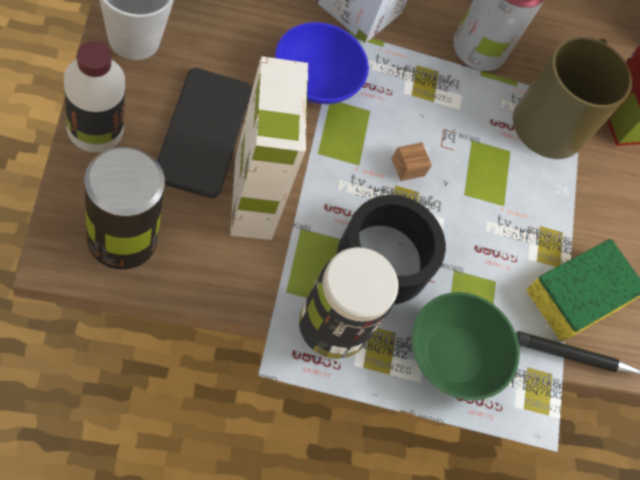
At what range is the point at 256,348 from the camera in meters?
1.708

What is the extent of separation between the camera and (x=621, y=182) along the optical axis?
1.032m

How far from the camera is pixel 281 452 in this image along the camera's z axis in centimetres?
163.5

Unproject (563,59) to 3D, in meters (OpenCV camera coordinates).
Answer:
(0.265, -0.197, 0.998)

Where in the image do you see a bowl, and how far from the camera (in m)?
(326, 60), 1.012 m

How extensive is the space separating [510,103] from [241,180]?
0.368 meters

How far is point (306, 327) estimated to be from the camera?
84.5cm

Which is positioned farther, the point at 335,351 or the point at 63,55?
the point at 63,55

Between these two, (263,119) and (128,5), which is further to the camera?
(128,5)

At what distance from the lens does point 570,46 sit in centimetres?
97.6

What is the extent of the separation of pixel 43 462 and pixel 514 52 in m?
1.026

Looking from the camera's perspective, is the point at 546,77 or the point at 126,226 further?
the point at 546,77

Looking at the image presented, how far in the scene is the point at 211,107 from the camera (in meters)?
0.951

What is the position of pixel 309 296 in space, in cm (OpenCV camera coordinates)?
(-1.0, 5.1, 83.1)

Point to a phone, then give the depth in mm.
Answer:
(203, 132), 936 mm

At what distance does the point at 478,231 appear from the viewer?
96.3 centimetres

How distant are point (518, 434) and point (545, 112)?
0.339 m

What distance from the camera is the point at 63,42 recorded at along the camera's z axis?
1905mm

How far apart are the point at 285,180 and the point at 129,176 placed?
0.133m
